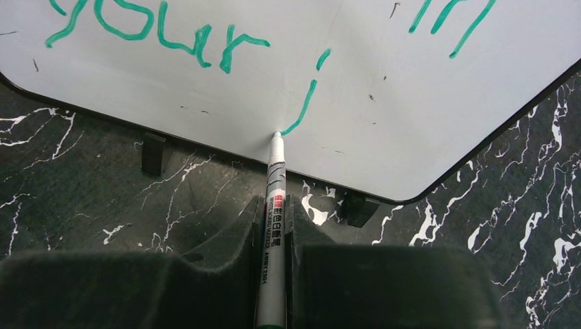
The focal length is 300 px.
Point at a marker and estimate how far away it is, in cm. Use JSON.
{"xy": [271, 308], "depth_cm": 9.7}
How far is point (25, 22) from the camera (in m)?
0.145
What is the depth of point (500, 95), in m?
0.170
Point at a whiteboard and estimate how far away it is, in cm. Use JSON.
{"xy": [210, 83], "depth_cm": 16.7}
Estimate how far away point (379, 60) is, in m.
0.155
